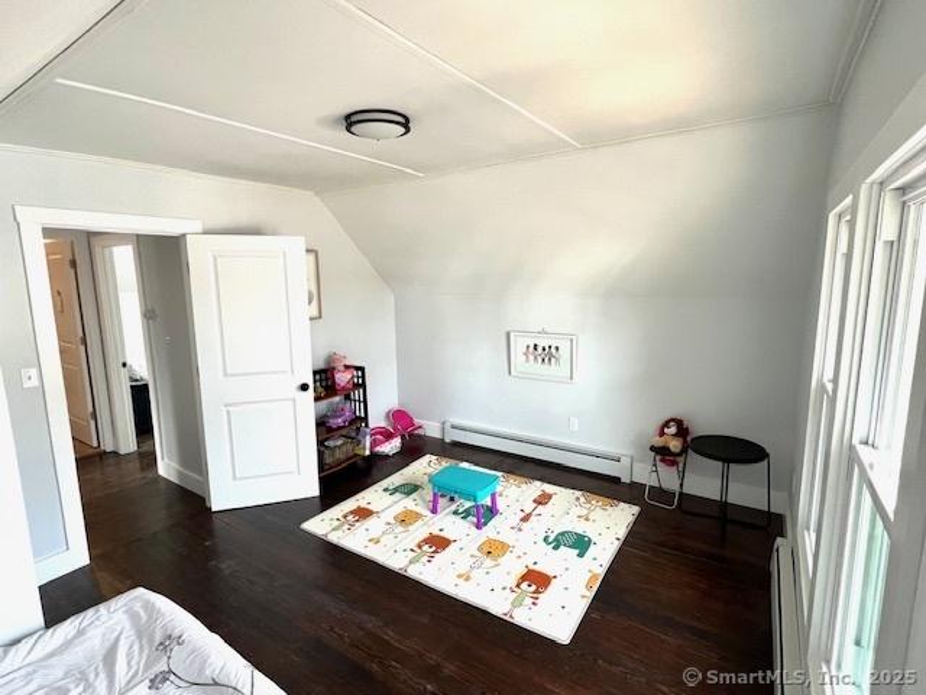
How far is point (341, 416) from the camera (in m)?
4.13
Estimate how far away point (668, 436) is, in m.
3.43
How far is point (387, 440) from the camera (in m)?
4.44
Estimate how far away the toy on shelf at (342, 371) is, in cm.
413.9
